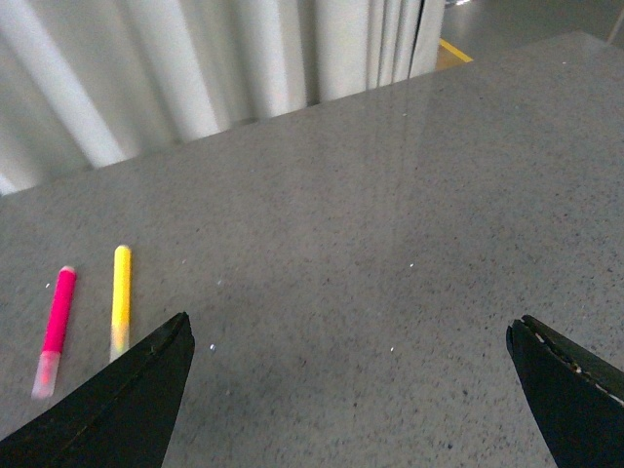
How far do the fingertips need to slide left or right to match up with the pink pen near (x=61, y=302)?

Left by 0.254m

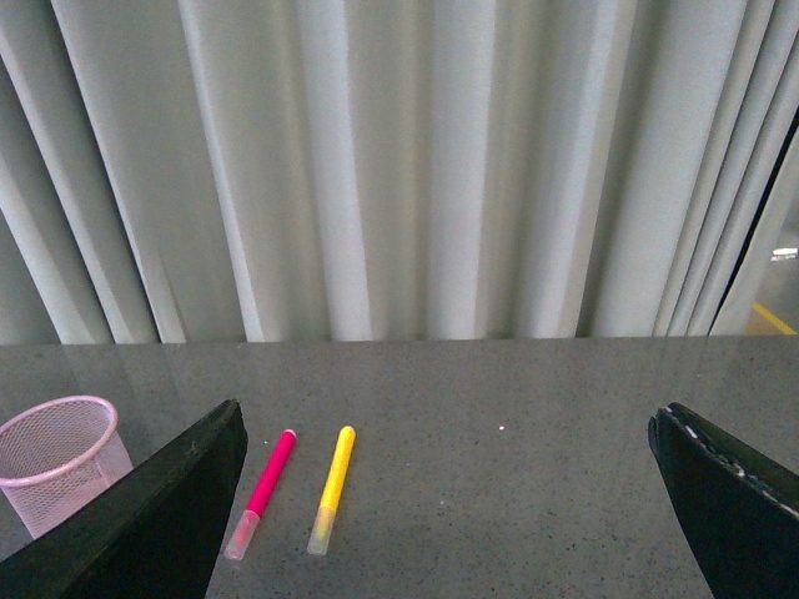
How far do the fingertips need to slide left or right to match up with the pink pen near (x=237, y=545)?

Left by 0.136m

